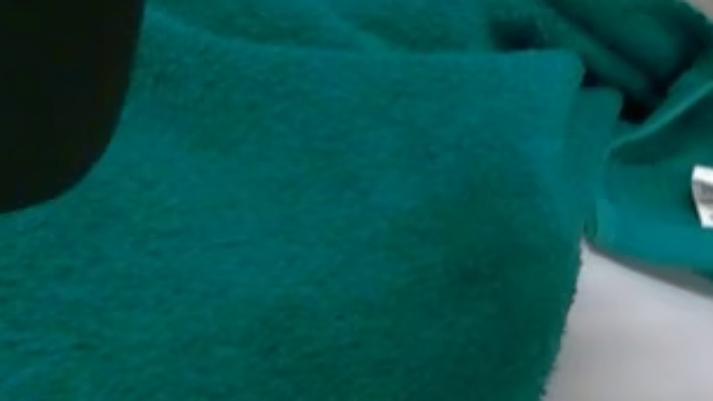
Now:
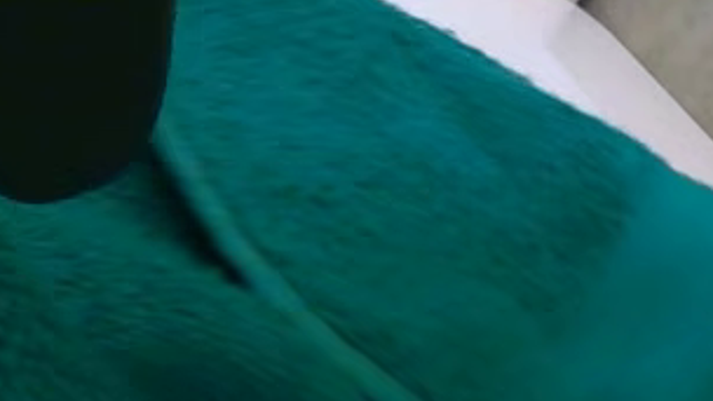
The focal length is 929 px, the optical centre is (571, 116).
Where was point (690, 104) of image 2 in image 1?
out of view
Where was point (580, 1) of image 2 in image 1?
out of view
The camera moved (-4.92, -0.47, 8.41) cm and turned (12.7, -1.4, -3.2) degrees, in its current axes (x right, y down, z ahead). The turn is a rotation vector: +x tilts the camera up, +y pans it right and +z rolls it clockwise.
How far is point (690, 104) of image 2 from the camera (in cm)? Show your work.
Same point in image 1: out of view, so can't triangulate
Depth by eye ≈ 73.1 cm
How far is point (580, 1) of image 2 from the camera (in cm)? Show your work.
Same point in image 1: out of view, so can't triangulate
Depth by eye ≈ 85.4 cm
